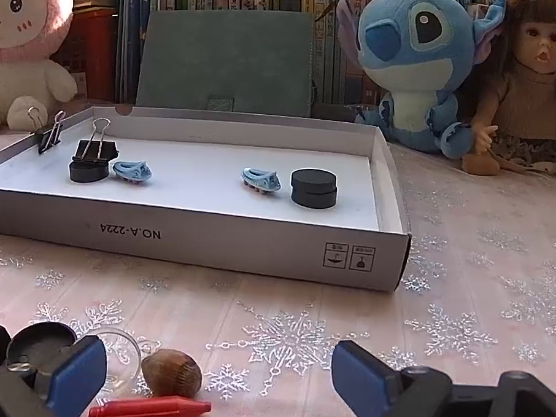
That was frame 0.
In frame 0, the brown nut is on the left.
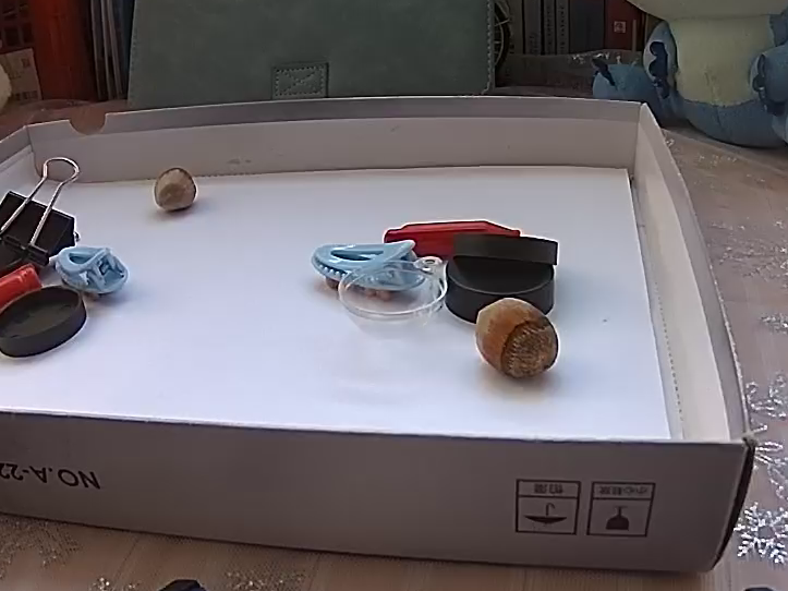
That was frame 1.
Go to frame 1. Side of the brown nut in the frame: right.
